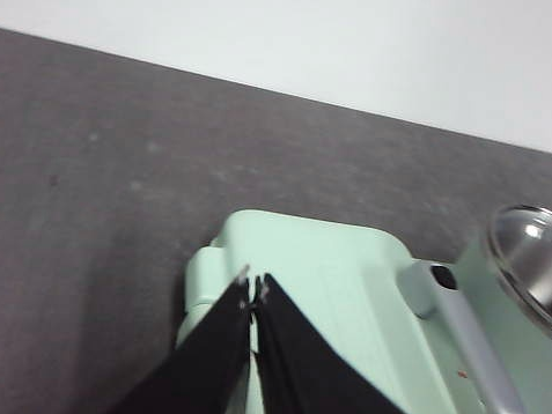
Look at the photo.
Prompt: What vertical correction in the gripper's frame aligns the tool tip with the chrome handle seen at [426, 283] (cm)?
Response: The gripper should go 13.5 cm down.

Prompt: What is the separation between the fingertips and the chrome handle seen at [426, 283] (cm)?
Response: I'd put it at 27.1 cm.

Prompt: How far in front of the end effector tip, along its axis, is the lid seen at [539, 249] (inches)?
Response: 10.7 in or so.

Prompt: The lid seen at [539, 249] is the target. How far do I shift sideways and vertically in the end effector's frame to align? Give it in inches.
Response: It's 9.3 in right and 5.8 in down.

